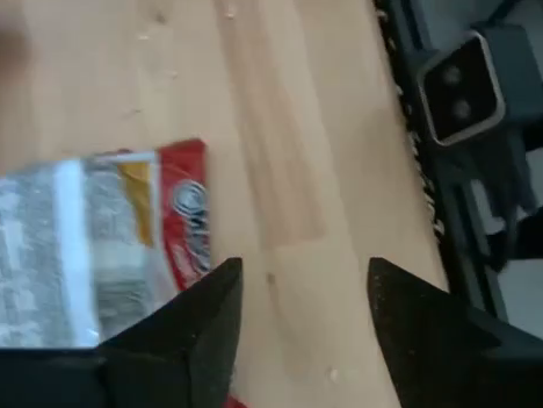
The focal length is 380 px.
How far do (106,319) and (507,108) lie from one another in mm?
186

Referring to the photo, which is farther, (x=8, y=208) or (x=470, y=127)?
(x=470, y=127)

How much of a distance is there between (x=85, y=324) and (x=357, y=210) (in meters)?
0.139

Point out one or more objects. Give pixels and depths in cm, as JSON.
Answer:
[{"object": "silver-and-red packet", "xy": [56, 266], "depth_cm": 13.8}]

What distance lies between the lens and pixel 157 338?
61mm

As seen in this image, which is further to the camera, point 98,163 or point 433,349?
point 98,163

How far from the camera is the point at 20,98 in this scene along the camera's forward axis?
0.180m

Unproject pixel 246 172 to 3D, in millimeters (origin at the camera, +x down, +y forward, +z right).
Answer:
(-16, 195, -13)

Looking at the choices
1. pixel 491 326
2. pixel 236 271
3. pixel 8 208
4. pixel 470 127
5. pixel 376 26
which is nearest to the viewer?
pixel 491 326

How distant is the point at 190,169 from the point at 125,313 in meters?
0.075

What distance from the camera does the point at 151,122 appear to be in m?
0.190

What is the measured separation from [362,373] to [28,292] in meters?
0.153

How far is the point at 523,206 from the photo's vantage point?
0.583 ft

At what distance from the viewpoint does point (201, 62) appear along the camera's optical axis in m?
0.202

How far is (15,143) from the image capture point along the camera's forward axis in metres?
0.175

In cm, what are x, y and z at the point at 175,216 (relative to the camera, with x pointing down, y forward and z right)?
(0.6, 17.5, -4.5)

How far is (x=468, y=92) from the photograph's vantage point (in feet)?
0.587

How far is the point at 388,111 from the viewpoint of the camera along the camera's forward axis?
0.219 metres
